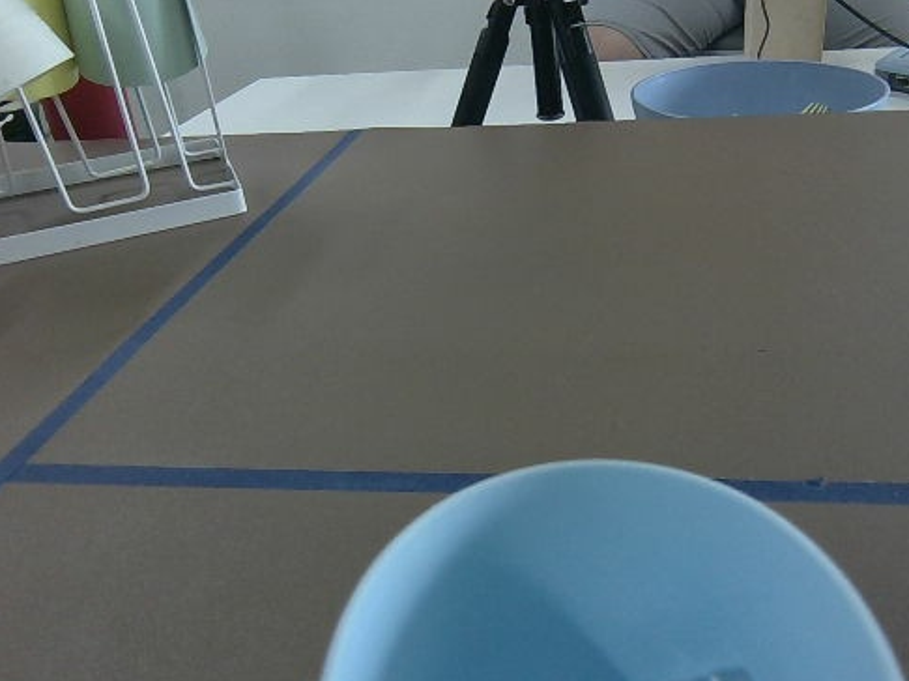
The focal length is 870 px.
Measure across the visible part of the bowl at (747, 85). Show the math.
True span ≈ 19.6 cm
Edge pixels: (632, 93), (884, 82)
Span in the image = √((884 - 632)² + (93 - 82)²) = 252 px
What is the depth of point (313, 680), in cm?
21.2
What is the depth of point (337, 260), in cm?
43.5
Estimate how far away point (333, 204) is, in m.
0.507
